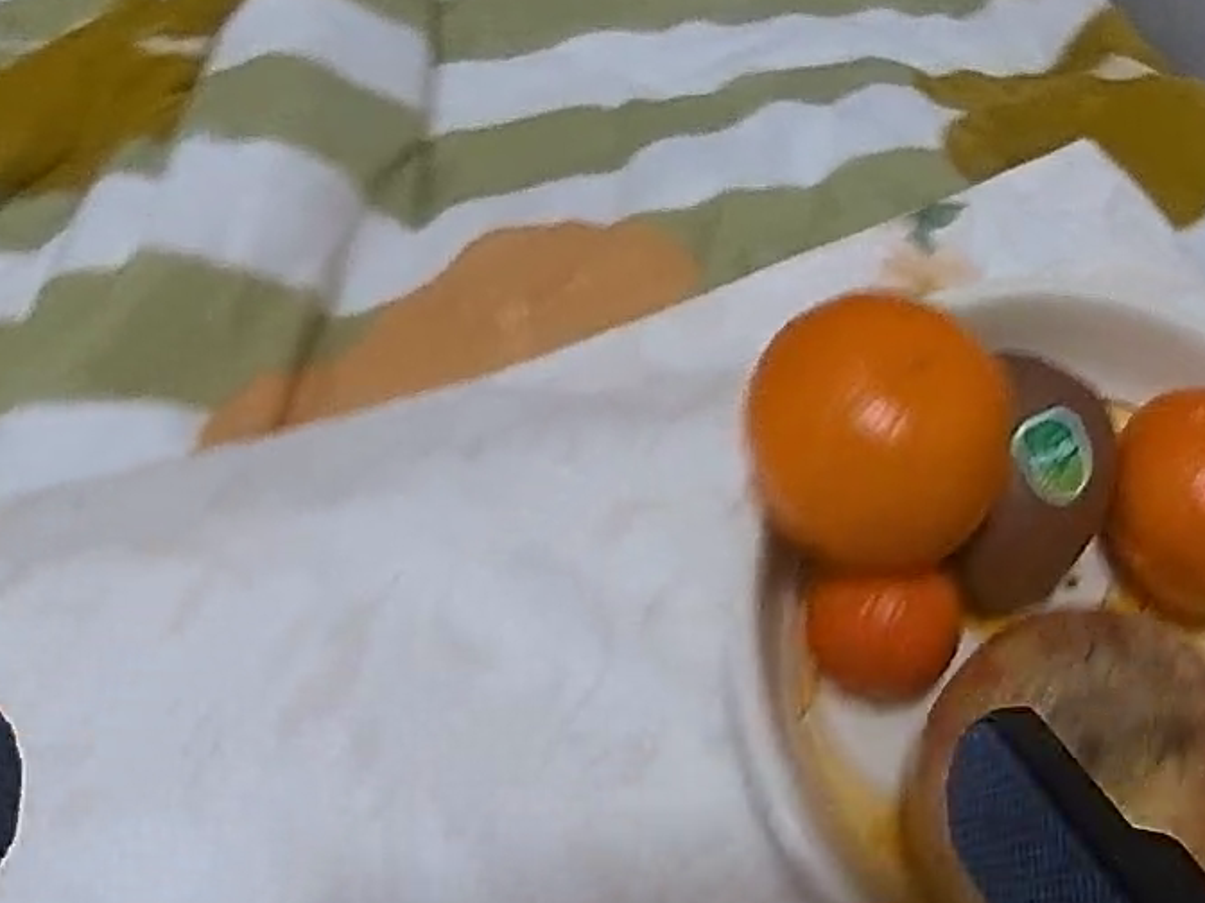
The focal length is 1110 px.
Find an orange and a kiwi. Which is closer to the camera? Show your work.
Orange: at (879, 416), depth ≈ 20.6 cm
Kiwi: at (1058, 481), depth ≈ 22.8 cm
Comparison: 20.6 < 22.8
Answer: orange
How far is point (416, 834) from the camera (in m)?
0.234
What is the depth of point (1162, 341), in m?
0.268
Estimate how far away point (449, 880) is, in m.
0.228
